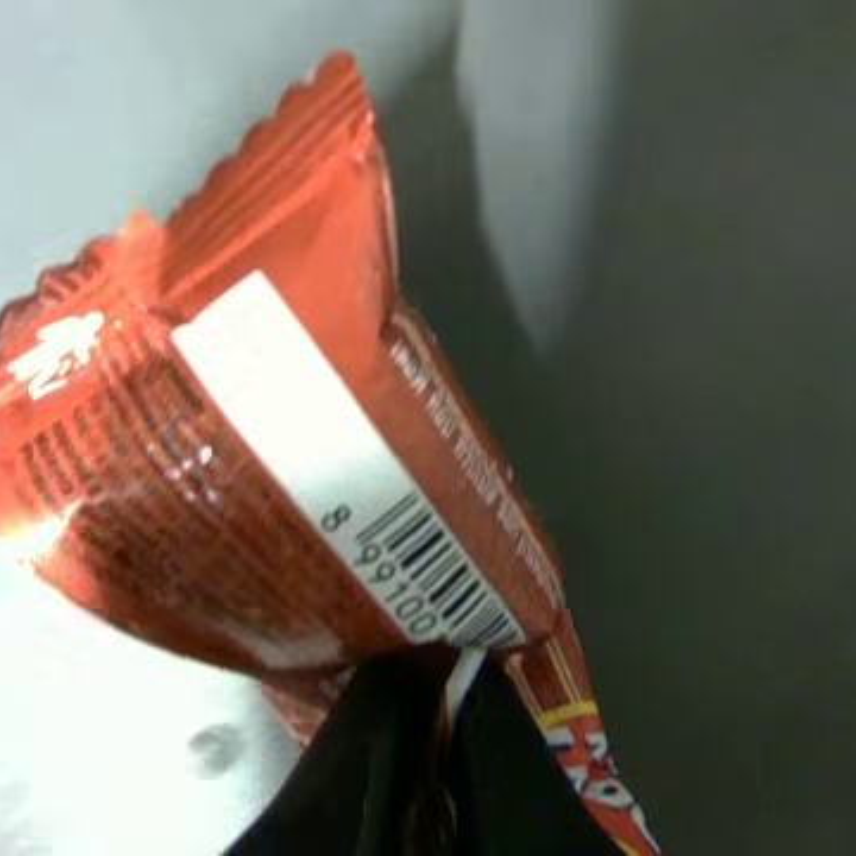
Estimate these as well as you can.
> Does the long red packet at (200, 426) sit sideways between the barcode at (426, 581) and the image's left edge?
Yes.
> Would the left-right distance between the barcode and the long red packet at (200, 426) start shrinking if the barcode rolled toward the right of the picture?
No.
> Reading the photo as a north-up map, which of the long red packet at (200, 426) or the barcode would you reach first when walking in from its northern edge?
The long red packet.
